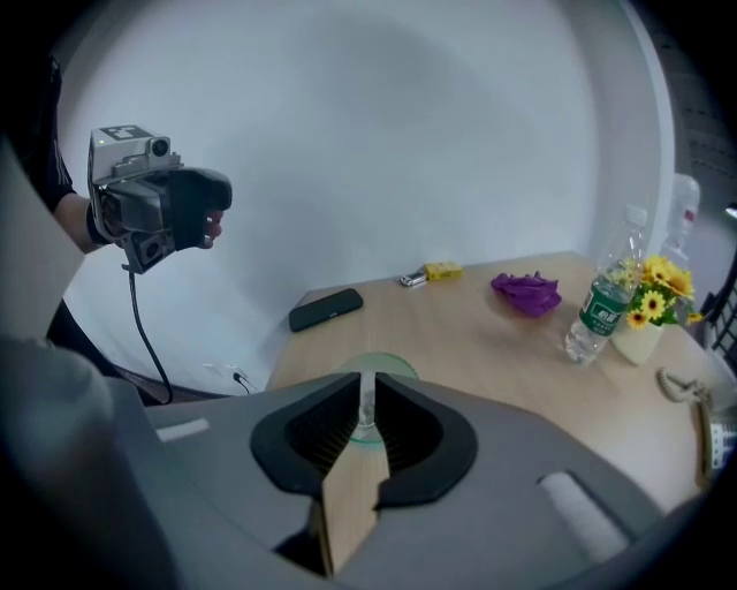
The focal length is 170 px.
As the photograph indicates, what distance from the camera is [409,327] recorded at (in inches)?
12.35

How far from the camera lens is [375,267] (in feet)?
1.565

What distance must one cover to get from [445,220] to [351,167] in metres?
0.267

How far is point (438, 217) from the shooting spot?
1.354ft

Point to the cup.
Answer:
(397, 365)

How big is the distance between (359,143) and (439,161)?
0.191m

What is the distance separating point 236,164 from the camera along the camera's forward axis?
0.315 m

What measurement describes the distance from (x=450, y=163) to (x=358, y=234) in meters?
0.293

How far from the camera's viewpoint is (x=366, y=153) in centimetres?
33.5

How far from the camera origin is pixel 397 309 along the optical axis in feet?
1.199

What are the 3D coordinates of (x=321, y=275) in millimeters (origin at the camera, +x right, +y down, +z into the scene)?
(-136, -44, 481)

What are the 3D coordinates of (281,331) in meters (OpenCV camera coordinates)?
(-0.311, 0.140, 0.567)

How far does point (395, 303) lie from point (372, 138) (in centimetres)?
38.0

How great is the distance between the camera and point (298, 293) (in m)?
0.501

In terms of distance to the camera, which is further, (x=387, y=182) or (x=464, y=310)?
(x=387, y=182)

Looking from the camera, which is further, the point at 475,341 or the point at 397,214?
the point at 397,214

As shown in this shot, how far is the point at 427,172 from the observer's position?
35.8 cm

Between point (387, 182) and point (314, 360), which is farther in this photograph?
point (387, 182)
